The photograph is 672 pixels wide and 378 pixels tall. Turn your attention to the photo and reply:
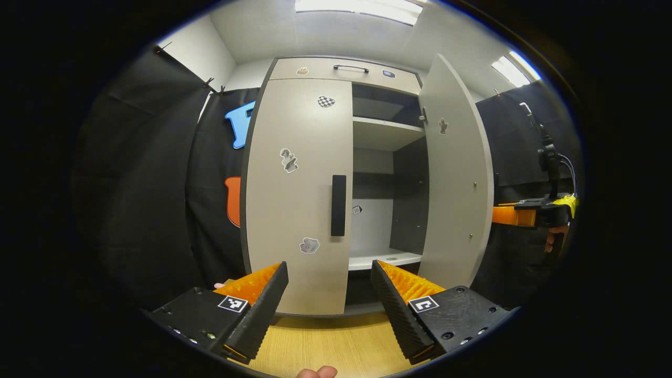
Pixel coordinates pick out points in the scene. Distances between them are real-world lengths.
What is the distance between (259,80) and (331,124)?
3.068ft

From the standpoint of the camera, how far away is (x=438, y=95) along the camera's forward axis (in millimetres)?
319

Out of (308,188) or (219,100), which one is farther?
(219,100)

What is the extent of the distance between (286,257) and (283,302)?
0.170 m

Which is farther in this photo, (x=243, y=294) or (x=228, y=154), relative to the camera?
(x=228, y=154)

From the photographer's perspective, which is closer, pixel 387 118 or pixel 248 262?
pixel 248 262

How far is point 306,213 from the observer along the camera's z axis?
36.1cm

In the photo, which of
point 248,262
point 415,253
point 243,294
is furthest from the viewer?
point 415,253

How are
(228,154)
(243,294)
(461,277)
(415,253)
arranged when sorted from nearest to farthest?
(243,294) → (461,277) → (415,253) → (228,154)

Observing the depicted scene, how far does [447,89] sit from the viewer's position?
276mm

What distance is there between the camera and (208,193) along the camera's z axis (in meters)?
0.676

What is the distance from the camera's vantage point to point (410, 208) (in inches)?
21.17

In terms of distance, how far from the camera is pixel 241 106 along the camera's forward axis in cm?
77.9

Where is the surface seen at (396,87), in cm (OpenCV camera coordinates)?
(19.4, -37.3, 41.0)

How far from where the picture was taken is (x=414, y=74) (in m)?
0.421

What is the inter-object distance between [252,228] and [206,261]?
0.669 metres

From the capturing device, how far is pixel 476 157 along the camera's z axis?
0.786 feet

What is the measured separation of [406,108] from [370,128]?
8.77 inches

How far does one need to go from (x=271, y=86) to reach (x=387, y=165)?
56.5 cm

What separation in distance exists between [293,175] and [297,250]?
192 millimetres

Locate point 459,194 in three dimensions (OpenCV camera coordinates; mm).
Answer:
(277, 8, 300)

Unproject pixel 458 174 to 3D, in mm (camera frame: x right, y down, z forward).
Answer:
(278, -42, 301)

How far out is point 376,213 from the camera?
69.3 centimetres
